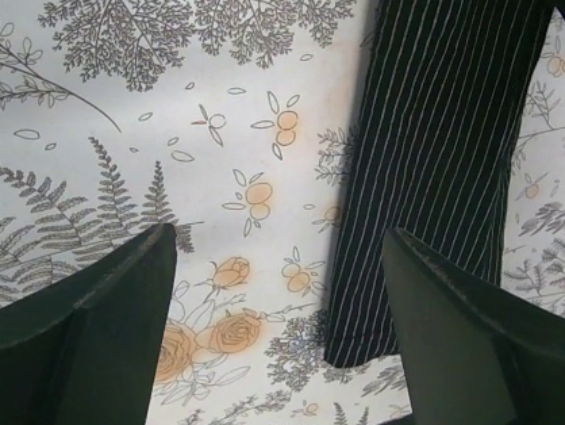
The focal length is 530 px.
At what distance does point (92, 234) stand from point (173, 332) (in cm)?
7.0

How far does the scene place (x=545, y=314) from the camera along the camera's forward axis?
0.282 ft

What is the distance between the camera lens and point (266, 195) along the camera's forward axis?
0.248 meters

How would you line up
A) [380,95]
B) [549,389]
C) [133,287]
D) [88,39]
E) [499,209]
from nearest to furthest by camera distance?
[549,389] < [133,287] < [88,39] < [380,95] < [499,209]

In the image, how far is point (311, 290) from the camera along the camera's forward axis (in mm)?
287

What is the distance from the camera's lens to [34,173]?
0.204 metres

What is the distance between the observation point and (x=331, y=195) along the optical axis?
261 mm

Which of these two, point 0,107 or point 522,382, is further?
point 0,107

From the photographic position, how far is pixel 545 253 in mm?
348

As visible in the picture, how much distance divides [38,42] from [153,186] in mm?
72

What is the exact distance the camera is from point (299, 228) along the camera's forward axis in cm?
26.4

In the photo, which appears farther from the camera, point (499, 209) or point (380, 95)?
point (499, 209)

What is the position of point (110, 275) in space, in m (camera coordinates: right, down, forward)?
(-0.034, 0.012, 0.105)

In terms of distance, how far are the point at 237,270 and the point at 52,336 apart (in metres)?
0.187

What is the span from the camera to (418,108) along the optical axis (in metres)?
0.240

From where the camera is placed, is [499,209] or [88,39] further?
[499,209]

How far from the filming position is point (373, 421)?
371 millimetres

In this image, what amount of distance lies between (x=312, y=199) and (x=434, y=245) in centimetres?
7.6

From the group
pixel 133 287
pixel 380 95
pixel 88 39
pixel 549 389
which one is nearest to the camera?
pixel 549 389

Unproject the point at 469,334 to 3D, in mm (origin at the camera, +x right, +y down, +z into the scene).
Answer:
(29, 19, 82)

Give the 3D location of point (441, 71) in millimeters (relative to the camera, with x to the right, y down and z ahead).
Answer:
(70, -63, 231)

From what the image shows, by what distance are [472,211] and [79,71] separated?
0.667 feet

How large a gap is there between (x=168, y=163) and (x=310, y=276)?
0.103 metres
